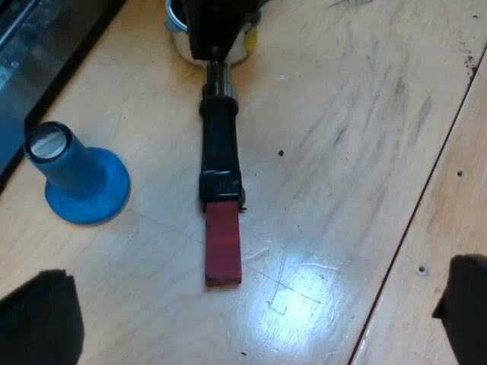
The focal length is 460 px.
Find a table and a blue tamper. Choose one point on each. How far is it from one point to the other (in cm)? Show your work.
Table: pixel (365, 152), depth: about 30.9 cm
Blue tamper: pixel (76, 179), depth: about 25.5 cm
Offset across the image: about 17.4 cm
Depth offset = 30.9 - 25.5 = 5.4 cm
Straight-line distance = sqrt(offset across the image^2 + depth offset^2) = sqrt(17.4^2 + 5.4^2) = 18.2 cm
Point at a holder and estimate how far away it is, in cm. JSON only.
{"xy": [219, 144], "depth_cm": 28.4}
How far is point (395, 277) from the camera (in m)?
0.282
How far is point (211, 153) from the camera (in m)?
0.281
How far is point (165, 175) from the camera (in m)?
0.305
